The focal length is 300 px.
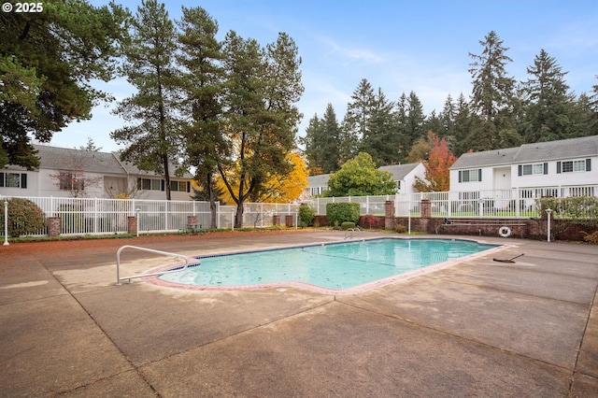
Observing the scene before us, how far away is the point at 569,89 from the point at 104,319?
5690 centimetres

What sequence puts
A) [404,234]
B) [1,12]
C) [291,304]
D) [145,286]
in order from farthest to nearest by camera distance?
[404,234] → [1,12] → [145,286] → [291,304]

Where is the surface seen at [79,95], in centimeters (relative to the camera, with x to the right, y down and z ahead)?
(-807, -380, 1110)

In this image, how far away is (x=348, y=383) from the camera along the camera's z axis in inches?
89.7

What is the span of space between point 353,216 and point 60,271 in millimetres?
17106

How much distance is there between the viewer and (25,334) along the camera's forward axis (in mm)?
3184

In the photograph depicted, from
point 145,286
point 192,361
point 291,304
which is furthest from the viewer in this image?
point 145,286

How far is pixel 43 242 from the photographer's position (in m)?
12.4

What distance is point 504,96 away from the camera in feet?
134

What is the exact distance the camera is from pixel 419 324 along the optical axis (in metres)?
3.47

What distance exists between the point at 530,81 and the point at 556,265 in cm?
4891

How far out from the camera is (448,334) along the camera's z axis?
3.19 meters

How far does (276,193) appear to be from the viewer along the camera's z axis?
2517 centimetres

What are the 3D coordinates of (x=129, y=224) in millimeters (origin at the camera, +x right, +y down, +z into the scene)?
(-8750, 1326, 15547)

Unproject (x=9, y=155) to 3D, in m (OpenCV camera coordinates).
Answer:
(-12.36, -1.86, 12.88)

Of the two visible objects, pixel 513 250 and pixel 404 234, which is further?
pixel 404 234

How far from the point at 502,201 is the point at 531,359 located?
49.7ft

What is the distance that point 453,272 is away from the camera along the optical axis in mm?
6535

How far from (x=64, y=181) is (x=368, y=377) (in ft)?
93.8

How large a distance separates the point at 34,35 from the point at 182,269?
34.8ft

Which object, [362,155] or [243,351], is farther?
[362,155]

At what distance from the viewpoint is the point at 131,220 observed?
1552cm

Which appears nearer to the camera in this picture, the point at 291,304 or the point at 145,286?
the point at 291,304
